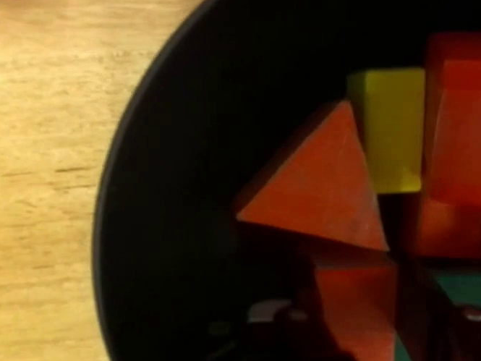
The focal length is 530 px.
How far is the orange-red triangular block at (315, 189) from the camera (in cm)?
15.5
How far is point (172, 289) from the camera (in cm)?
16.3
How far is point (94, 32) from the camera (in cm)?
17.9
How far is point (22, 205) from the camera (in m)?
0.191
